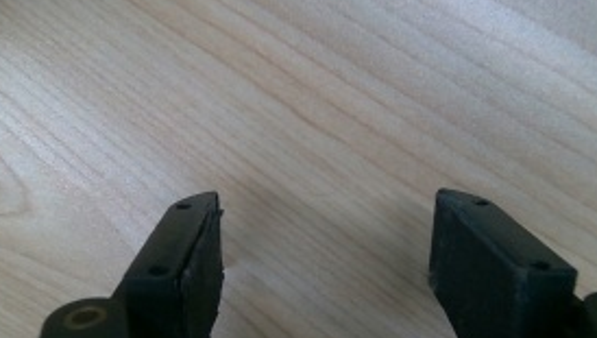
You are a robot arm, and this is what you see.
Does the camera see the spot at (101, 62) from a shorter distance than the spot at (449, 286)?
No
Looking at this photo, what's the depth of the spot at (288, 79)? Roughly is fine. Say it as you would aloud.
Eleven centimetres
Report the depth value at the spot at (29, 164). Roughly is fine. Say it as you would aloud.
Eleven centimetres
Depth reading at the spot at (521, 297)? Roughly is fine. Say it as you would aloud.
Seven centimetres
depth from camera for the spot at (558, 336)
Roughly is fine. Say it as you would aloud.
Seven centimetres
